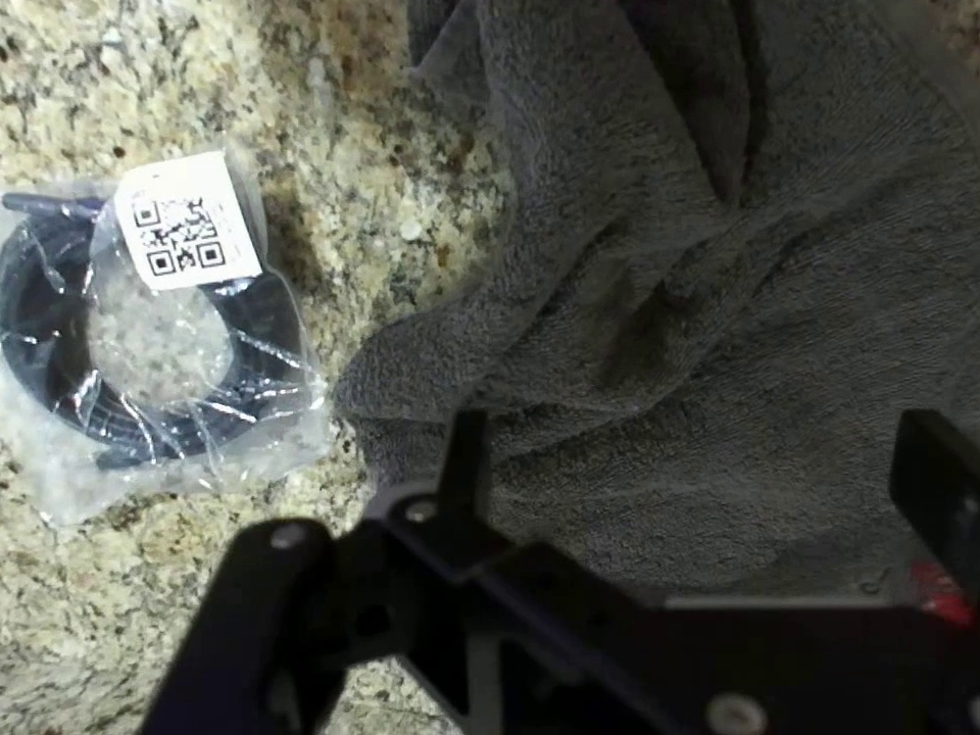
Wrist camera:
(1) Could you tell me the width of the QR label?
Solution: Approx. 4.9 centimetres
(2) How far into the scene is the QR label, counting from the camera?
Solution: Approx. 30.5 centimetres
